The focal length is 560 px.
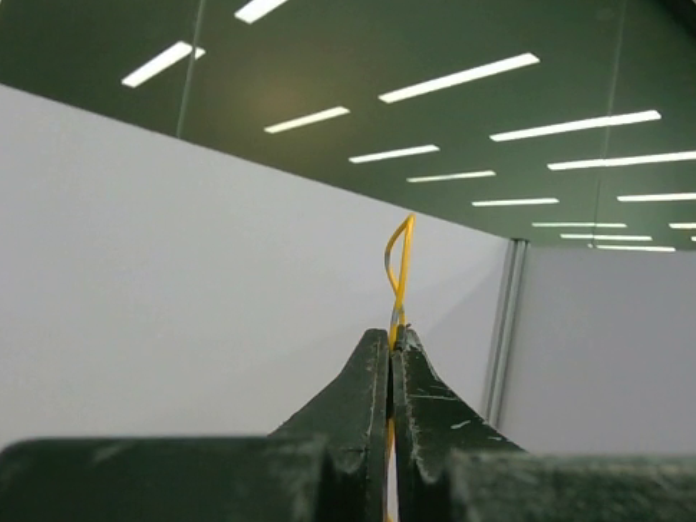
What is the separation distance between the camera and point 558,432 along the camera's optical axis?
93.8 centimetres

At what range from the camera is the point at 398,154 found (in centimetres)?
117.5

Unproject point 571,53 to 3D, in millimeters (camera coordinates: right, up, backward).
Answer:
(588, 545, -1436)

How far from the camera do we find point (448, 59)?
3.986 feet

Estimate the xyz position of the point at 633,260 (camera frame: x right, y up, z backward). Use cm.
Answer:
(45.5, 0.1, -86.1)

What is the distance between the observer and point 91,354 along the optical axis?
0.636 meters

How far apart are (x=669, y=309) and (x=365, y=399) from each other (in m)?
0.859

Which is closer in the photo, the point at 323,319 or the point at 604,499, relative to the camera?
the point at 604,499

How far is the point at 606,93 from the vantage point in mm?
1540

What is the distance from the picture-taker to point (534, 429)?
3.220 feet

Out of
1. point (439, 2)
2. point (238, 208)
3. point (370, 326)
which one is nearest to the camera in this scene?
point (238, 208)

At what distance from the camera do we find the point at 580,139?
1.511 meters

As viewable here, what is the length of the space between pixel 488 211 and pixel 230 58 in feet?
2.326

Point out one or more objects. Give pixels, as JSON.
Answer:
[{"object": "yellow strand", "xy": [399, 248]}]

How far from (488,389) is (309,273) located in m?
0.475

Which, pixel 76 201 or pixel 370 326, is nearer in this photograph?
pixel 76 201

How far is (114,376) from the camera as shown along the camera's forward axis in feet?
2.138

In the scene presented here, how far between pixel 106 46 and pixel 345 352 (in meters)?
0.561
